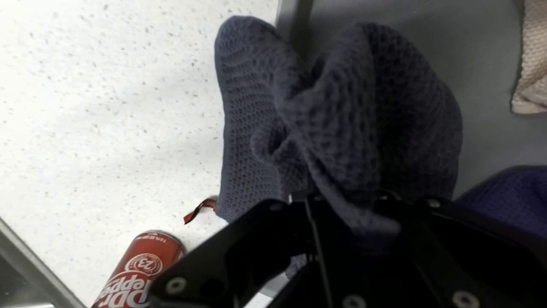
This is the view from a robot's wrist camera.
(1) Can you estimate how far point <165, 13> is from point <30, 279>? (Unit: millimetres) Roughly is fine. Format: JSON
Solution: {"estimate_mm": 371}
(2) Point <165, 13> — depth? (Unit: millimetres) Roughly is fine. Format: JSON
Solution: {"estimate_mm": 208}
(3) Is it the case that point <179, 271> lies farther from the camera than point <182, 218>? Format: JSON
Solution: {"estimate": false}
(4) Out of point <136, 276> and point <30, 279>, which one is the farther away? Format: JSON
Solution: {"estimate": "point <30, 279>"}
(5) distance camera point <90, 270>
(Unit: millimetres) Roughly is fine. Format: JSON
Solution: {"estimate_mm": 358}
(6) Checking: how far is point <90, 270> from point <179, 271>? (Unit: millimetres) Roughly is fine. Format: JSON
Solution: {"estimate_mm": 344}
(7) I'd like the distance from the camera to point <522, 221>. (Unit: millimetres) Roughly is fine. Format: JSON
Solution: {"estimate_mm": 230}
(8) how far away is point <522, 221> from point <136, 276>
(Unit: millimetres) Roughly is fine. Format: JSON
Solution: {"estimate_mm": 309}
